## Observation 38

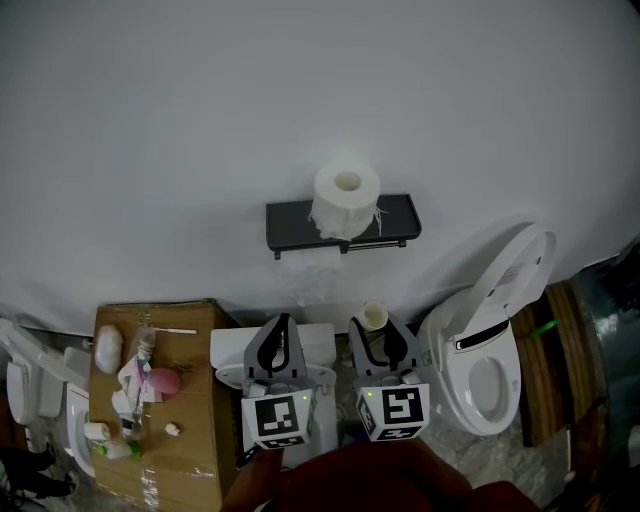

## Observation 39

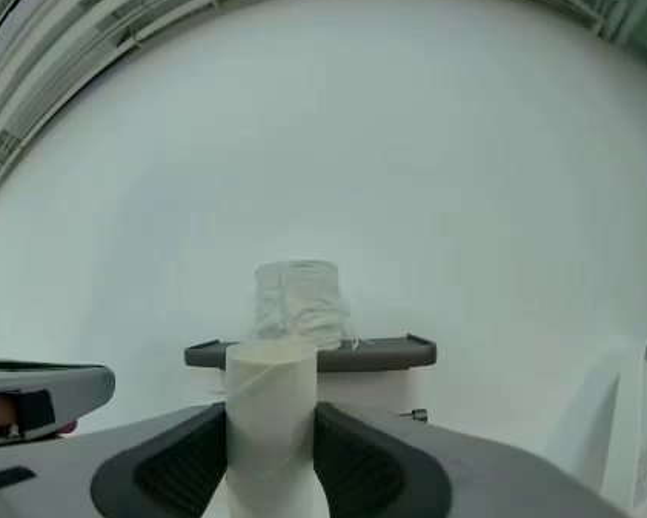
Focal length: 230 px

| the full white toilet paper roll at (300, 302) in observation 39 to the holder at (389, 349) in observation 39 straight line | 10.8 centimeters |
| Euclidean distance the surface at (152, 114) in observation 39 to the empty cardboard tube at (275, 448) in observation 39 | 96.0 centimeters |
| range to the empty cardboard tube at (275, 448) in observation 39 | 8.1 centimeters |
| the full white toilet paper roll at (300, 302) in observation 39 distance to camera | 25.1 centimeters |
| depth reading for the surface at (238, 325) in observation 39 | 34.4 centimeters |
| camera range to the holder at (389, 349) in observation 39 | 23.8 centimeters |
